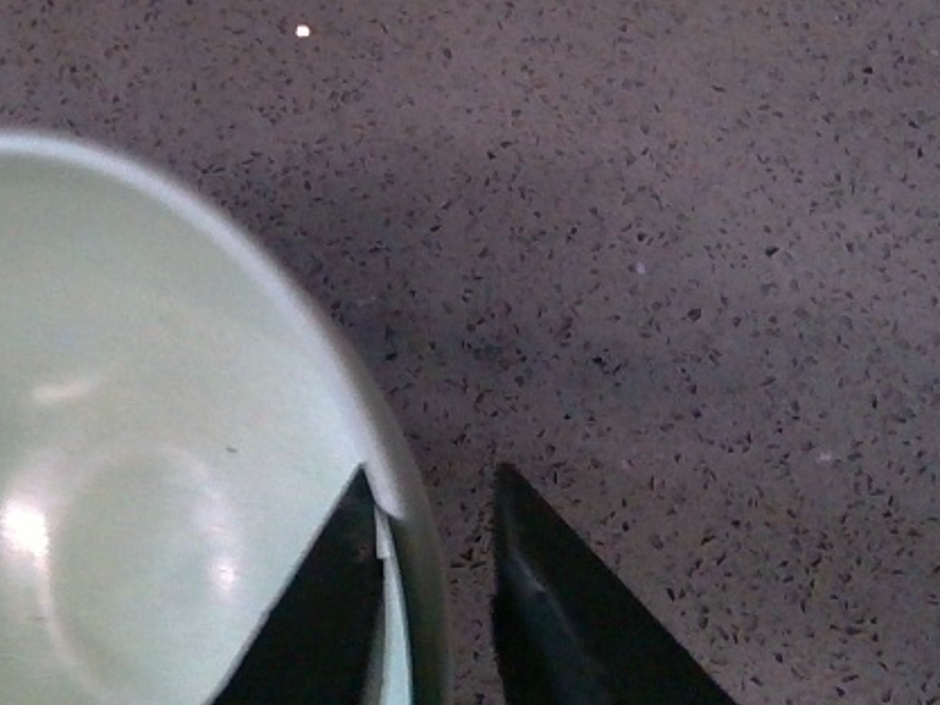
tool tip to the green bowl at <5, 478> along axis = 5.6 centimeters
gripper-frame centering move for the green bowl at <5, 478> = Left by 7.4 centimeters, down by 5.1 centimeters
